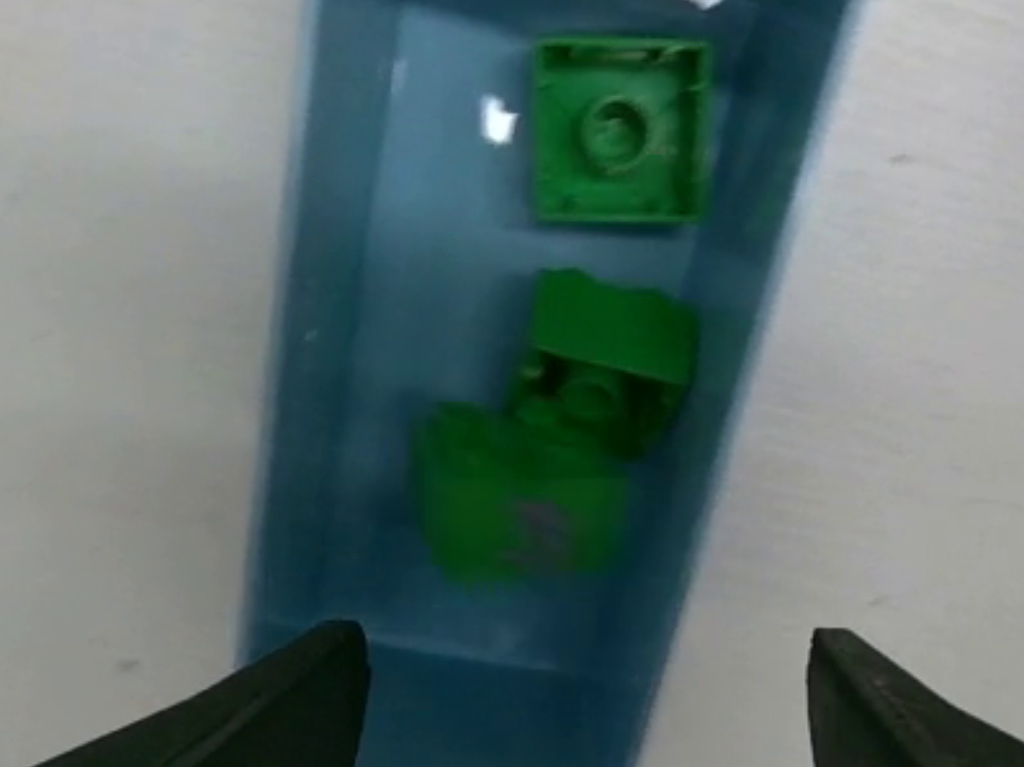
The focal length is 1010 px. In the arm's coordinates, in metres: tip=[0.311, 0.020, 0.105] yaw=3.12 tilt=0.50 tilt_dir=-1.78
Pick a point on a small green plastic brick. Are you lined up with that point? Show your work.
Small green plastic brick: pixel (623, 119)
Where the gripper would land: (565, 500)
Offset right in the picture ≈ 0.013 m
Offset up in the picture ≈ 0.072 m
Picture right, in the arm's axes = (cos(yaw), sin(yaw)) = (cos(3.12), sin(3.12)) = (-1.000, 0.022)
Picture up, in the arm's axes = (-sin(yaw), cos(yaw)) = (-0.022, -1.000)
Move = offset right × picture right + offset up × picture up = 0.013 × (-1.000, 0.022) + 0.072 × (-0.022, -1.000) = (-0.015, -0.072) m
New position = tip + move = (0.311, 0.020) + (-0.015, -0.072) = (0.296, -0.052) m
Distance to move = √((-0.015)² + (-0.072)²) = 0.074 m
Lined up (within 0.02 m)? 0.074 ≥ 0.02, so no
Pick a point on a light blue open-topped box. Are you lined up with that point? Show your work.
Light blue open-topped box: pixel (510, 703)
Where the gripper would land: (565, 500)
Offset right in the picture ≈ -0.014 m
Offset up in the picture ≈ -0.055 m
Picture right, in the arm's axes = (cos(yaw), sin(yaw)) = (cos(3.12), sin(3.12)) = (-1.000, 0.022)
Picture up, in the arm's axes = (-sin(yaw), cos(yaw)) = (-0.022, -1.000)
Move = offset right × picture right + offset up × picture up = -0.014 × (-1.000, 0.022) + (-0.055) × (-0.022, -1.000) = (0.015, 0.055) m
New position = tip + move = (0.311, 0.020) + (0.015, 0.055) = (0.326, 0.075) m
Distance to move = √(0.015² + 0.055²) = 0.057 m
Lined up (within 0.02 m)? 0.057 ≥ 0.02, so no
